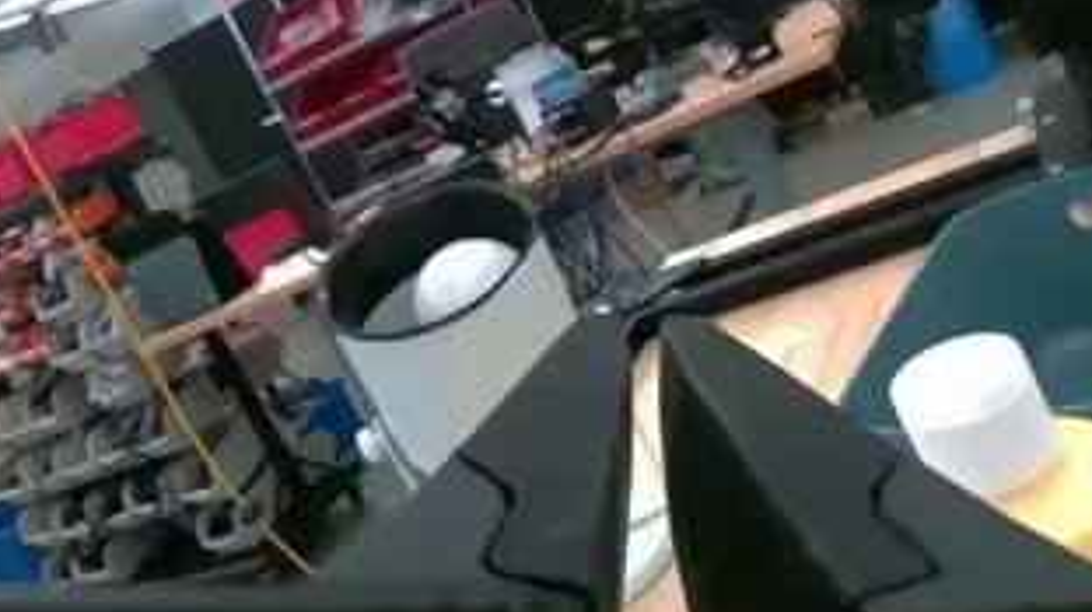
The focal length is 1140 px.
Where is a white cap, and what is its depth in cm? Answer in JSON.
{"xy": [978, 424], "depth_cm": 21.6}
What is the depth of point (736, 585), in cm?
7.9
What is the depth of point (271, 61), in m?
5.366
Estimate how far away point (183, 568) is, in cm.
313.7
